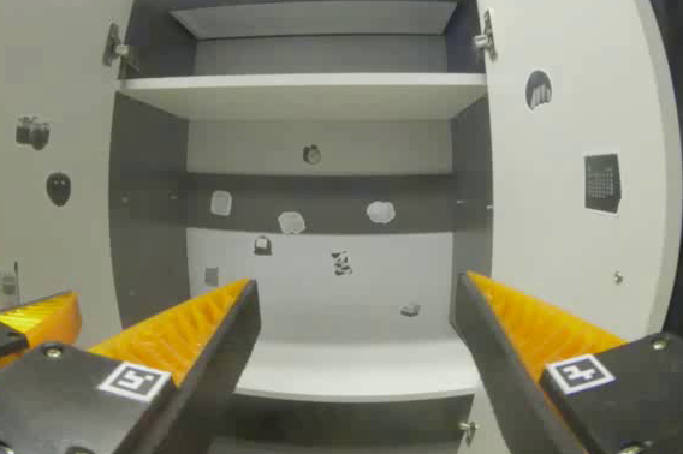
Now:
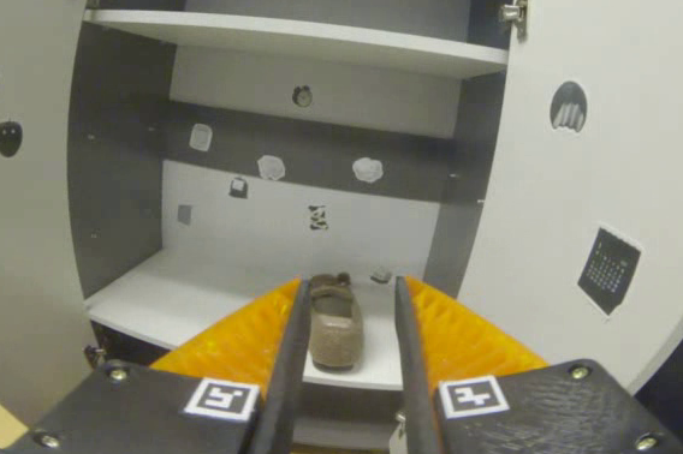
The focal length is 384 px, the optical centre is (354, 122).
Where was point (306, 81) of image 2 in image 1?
[312, 140]
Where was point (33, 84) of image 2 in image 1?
[78, 141]
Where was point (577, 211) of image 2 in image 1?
[565, 156]
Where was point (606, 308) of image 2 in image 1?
[612, 208]
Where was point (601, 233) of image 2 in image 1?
[587, 160]
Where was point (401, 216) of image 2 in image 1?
[418, 250]
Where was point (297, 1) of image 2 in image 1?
[294, 69]
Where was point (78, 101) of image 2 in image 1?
[113, 161]
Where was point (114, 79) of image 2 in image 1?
[140, 149]
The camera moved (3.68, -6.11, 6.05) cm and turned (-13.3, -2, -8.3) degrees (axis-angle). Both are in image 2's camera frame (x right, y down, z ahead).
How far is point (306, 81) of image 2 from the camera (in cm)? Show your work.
Same point in image 1: (312, 140)
Lens distortion: too large to triangulate
Estimated depth ≈ 63.8 cm
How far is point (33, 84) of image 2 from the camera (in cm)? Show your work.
Same point in image 1: (78, 141)
Lens distortion: too large to triangulate
Estimated depth ≈ 29.2 cm
